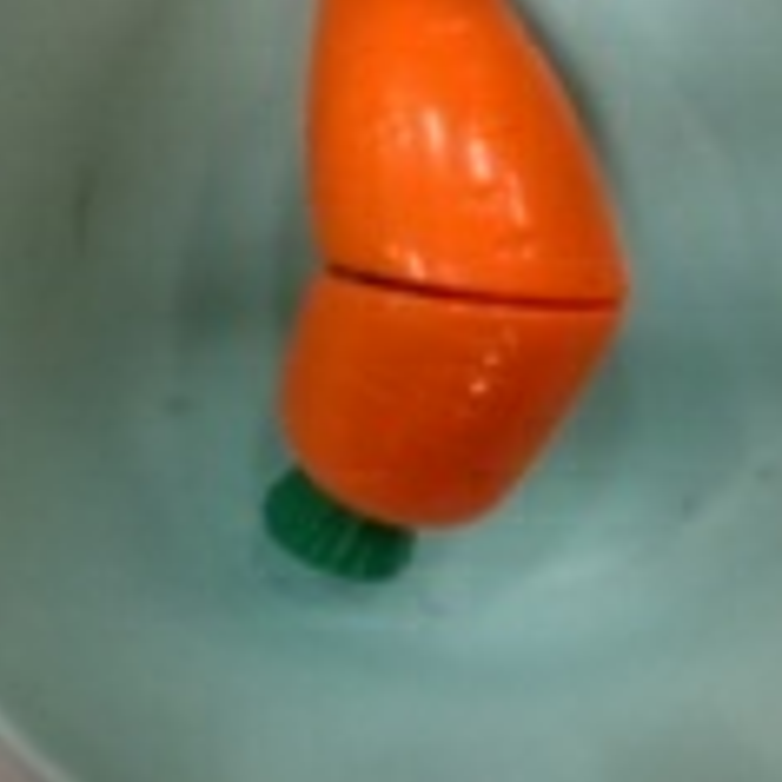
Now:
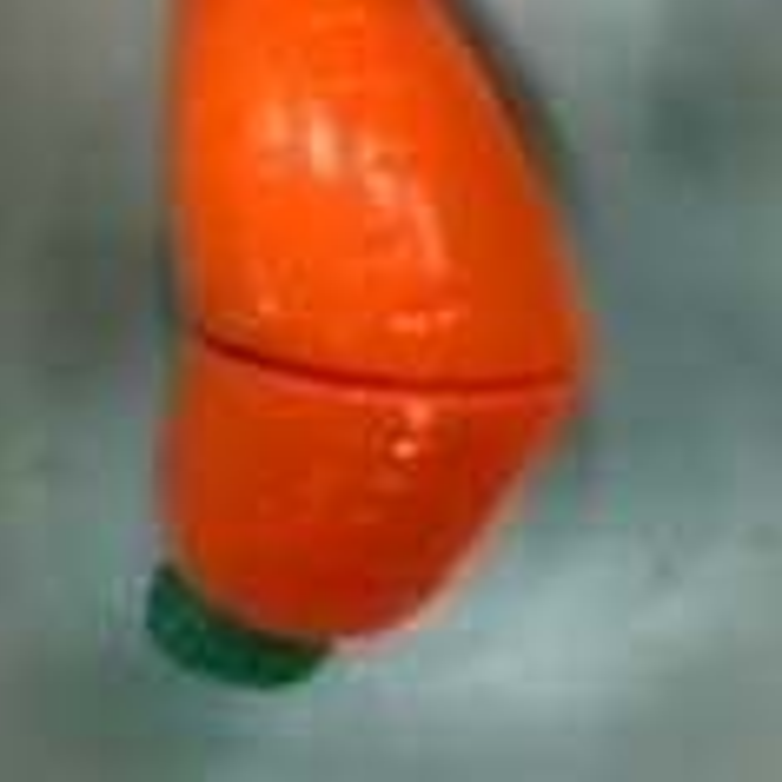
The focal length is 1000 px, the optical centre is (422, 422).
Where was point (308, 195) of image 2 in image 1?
[426, 155]
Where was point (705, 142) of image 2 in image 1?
[725, 143]
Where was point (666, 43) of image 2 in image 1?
[693, 63]
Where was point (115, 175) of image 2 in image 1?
[252, 163]
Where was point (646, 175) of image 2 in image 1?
[676, 170]
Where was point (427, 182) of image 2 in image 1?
[516, 148]
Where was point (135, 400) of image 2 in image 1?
[253, 351]
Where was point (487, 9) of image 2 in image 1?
[551, 35]
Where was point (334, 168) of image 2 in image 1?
[446, 136]
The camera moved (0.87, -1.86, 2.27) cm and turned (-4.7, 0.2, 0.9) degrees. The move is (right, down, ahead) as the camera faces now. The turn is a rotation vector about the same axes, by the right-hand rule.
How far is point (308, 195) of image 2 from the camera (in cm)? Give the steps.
Match in image 1: (426, 155)
Lens distortion: small
Without the rotation = (426, 155) rotated by (4.7, -0.2, -0.9) degrees = (418, 65)
Parallax in y = 65 − 195 = -130 px
Pixels from centre = 65 − 422 = -357 px
Depth = (focal length × move down − pixels from centre × move ahead) / parallax = (1000 × (-1.86) − (-357) × 2.27) / (-130) = (-1860 − (-810.39)) / (-130) = -1049.61 / (-130) = 8.1 cm
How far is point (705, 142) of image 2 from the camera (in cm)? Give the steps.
Match in image 1: (725, 143)
Lens distortion: small
Without the rotation = (725, 143) rotated by (4.7, -0.2, -0.9) degrees = (724, 48)
Parallax in y = 48 − 142 = -94 px
Pixels from centre = 48 − 422 = -374 px
Depth = (focal length × move down − pixels from centre × move ahead) / parallax = (1000 × (-1.86) − (-374) × 2.27) / (-94) = (-1860 − (-848.98)) / (-94) = -1011.02 / (-94) = 10.8 cm
